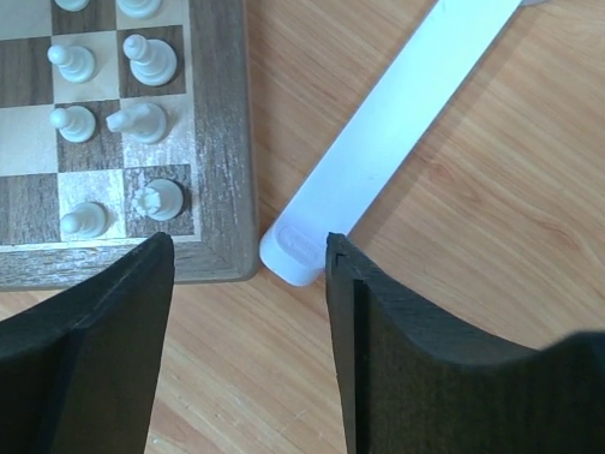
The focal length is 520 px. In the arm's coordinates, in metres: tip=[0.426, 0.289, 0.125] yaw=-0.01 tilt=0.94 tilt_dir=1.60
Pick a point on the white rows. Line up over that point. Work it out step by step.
White rows: pixel (75, 61)
Going straight down, the gripper lands at: (266, 236)
Gap right in the image ≈ -0.080 m
Gap up in the image ≈ 0.074 m
Image right, in the arm's axes = (cos(yaw), sin(yaw)) = (cos(-0.01), sin(-0.01)) = (1.000, -0.010)
Image up, in the arm's axes = (-sin(yaw), cos(yaw)) = (0.010, 1.000)
Move = gap right × image right + gap up × image up = -0.080 × (1.000, -0.010) + 0.074 × (0.010, 1.000) = (-0.079, 0.075) m
New position = tip + move = (0.426, 0.289) + (-0.079, 0.075) = (0.347, 0.364) m
Length of the move = √((-0.079)² + 0.075²) = 0.109 m
Already lined up (within 0.02 m)? 0.109 ≥ 0.02, so no
